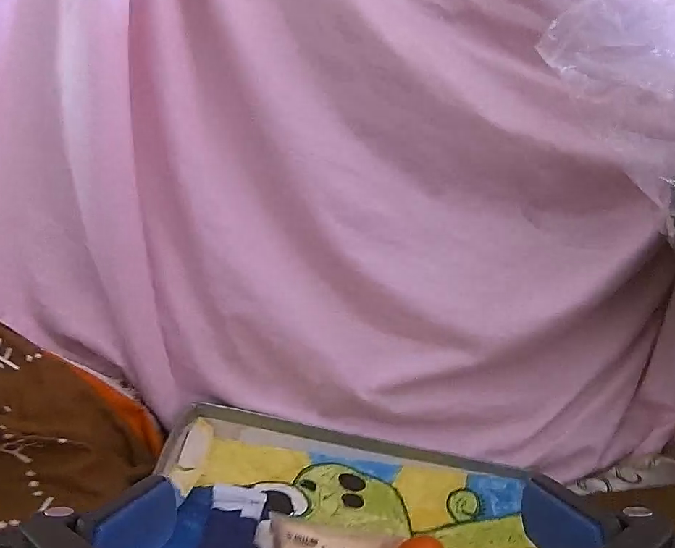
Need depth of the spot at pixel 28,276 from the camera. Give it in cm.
Roughly 43.7 cm.
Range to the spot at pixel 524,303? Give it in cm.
Roughly 50.2 cm.
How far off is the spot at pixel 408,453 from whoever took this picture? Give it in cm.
Roughly 48.6 cm.
